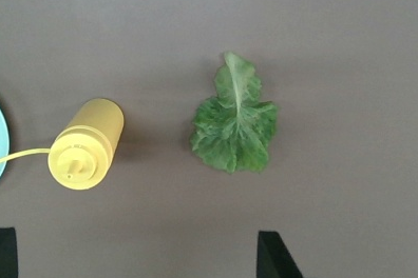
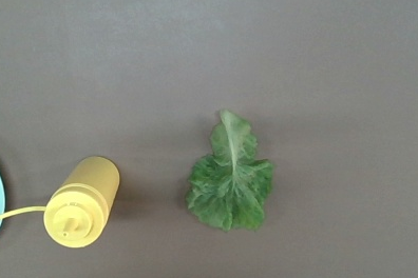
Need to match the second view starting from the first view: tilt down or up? up
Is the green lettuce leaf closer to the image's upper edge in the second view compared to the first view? no
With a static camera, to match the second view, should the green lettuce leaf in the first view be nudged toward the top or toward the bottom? toward the bottom
